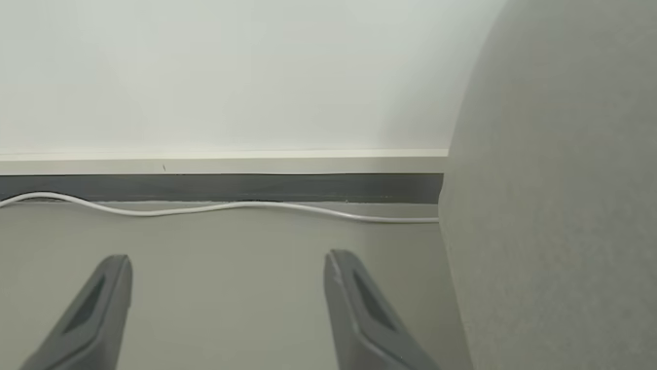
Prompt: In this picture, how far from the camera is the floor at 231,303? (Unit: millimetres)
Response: ~501 millimetres.

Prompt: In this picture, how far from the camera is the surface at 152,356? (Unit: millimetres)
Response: ~439 millimetres.

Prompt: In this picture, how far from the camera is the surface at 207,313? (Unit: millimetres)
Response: ~487 millimetres.

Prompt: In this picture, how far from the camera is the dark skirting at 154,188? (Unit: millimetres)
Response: ~619 millimetres.

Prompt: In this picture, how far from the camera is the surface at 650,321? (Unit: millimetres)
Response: ~170 millimetres.

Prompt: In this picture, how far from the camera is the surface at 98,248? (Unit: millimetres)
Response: ~554 millimetres.

